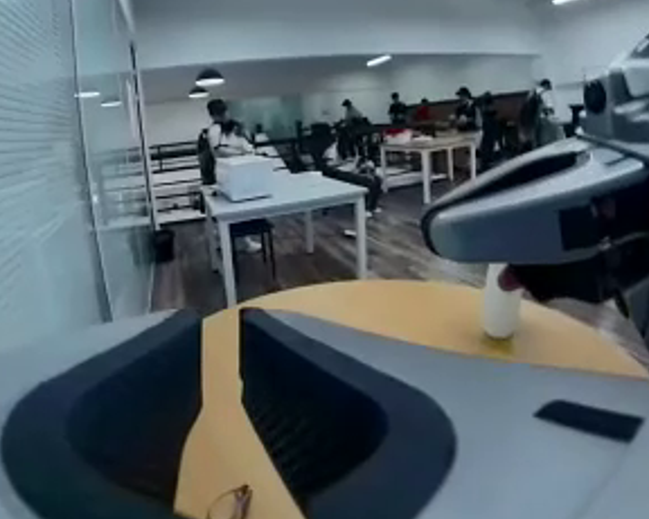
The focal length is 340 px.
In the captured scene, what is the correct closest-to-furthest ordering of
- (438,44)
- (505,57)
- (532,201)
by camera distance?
1. (532,201)
2. (438,44)
3. (505,57)

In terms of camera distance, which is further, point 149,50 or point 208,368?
point 149,50

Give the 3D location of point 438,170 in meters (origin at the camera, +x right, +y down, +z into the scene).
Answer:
(2.052, -1.469, 6.056)

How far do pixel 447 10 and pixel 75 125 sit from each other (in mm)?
6001

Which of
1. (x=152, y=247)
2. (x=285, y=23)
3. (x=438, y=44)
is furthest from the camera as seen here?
(x=438, y=44)

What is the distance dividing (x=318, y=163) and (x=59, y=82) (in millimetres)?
3778

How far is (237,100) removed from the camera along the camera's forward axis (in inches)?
180.90

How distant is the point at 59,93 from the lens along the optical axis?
2.383ft

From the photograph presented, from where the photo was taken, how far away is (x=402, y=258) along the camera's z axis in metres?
3.141

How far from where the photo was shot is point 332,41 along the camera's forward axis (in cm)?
429.2

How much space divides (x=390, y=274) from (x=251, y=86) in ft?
11.415

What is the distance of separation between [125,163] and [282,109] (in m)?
3.520

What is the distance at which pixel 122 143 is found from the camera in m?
1.854

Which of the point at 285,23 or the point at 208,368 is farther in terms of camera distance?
the point at 285,23

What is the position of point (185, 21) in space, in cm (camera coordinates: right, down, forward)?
(-167.8, -301.8, 339.8)

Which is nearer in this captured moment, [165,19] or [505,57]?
[165,19]

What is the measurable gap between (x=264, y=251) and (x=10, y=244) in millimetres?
2763

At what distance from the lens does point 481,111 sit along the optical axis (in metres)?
5.385

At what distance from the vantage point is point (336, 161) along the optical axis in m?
4.361

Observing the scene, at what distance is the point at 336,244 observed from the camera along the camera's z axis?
11.749 ft

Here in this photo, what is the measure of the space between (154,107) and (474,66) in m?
5.870

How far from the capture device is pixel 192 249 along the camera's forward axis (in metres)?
3.592

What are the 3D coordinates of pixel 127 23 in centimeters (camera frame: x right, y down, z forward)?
(-186.0, -224.3, 239.0)
